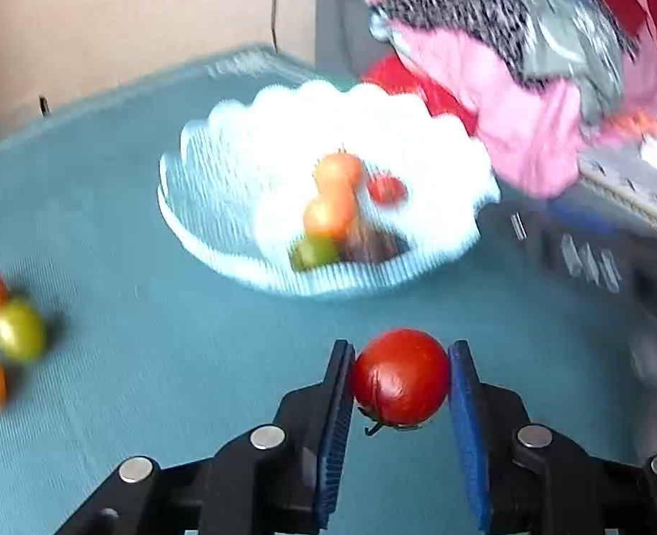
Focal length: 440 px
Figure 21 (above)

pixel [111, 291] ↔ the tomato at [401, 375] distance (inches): 9.0
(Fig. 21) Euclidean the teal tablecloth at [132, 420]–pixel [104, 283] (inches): 4.2
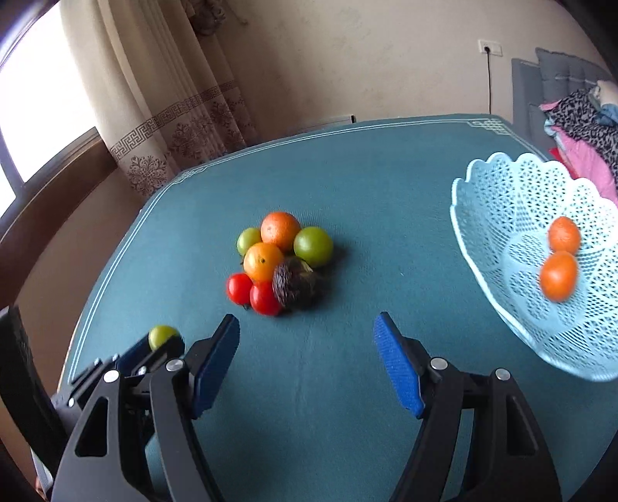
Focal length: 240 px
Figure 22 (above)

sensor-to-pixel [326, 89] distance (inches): 43.1
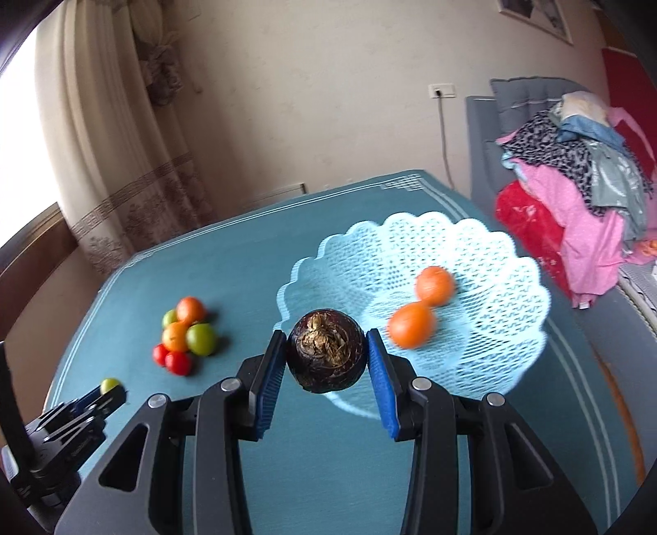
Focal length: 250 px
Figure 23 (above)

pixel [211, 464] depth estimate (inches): 1.7
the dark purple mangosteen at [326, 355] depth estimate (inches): 4.1
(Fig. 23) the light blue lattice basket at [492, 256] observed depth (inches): 7.9
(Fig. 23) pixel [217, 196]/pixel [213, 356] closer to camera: pixel [213, 356]
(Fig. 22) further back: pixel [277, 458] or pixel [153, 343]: pixel [153, 343]
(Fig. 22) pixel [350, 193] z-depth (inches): 10.5
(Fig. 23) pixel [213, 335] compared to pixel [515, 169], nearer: pixel [213, 335]
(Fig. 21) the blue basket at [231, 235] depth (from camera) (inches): 11.2
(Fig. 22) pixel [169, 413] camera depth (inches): 1.9
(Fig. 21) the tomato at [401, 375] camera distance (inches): 4.4
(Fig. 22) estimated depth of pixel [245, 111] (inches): 45.9
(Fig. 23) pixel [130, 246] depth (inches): 26.0
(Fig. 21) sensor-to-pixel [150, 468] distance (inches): 2.9
